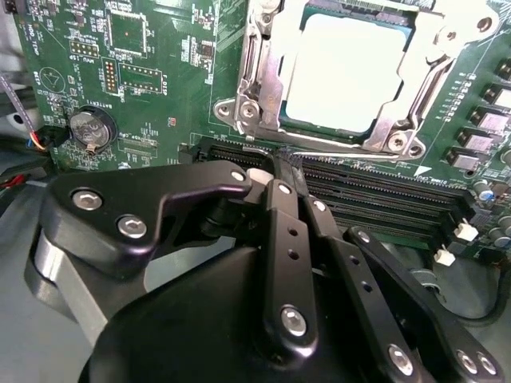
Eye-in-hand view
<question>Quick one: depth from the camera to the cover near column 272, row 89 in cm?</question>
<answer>14 cm</answer>
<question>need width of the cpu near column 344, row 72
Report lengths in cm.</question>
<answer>4 cm</answer>
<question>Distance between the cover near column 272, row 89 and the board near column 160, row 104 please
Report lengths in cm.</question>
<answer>6 cm</answer>
